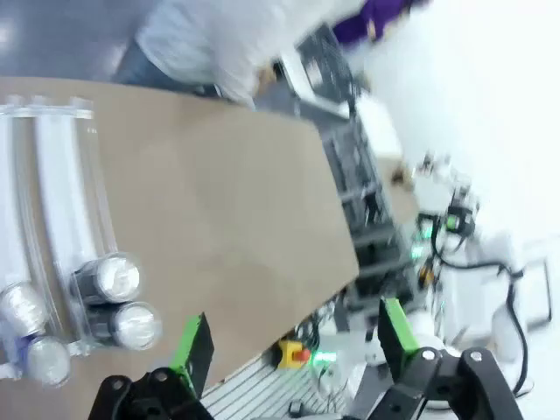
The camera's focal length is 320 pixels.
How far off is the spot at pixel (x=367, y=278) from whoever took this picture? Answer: 305.7cm
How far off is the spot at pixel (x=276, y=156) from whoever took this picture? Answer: 90.1cm
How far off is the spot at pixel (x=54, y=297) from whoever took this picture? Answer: 34.8cm
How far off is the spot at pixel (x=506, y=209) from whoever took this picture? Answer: 338.4cm
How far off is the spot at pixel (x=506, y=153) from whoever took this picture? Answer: 325.2cm
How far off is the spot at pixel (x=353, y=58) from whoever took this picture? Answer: 401.5cm
